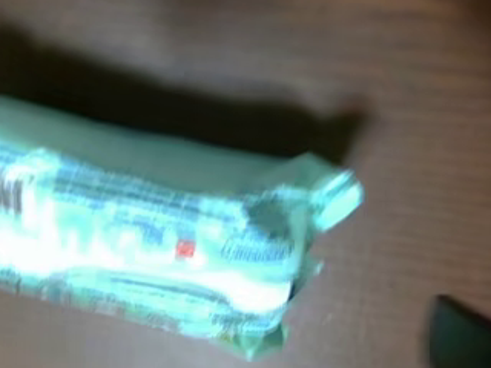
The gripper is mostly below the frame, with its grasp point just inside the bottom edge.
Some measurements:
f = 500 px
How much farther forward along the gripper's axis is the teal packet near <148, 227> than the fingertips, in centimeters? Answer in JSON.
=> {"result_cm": 4.7}
